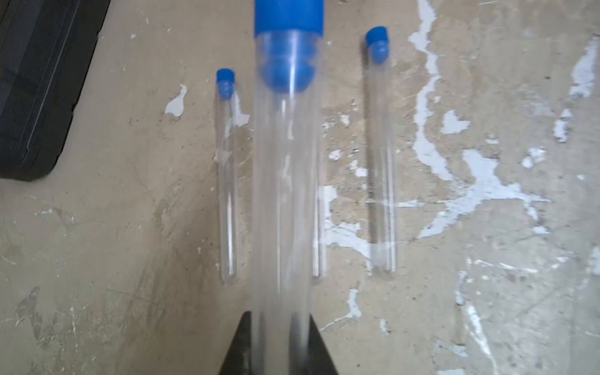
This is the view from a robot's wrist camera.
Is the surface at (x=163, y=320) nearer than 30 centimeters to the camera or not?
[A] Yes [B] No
A
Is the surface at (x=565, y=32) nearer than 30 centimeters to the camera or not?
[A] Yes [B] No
A
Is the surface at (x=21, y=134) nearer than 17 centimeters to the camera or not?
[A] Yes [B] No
B
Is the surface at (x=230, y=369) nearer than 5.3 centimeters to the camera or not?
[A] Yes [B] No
B
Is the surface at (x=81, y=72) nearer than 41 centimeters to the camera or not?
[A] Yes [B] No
A
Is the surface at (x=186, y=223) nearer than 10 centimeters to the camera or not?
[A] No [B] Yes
A
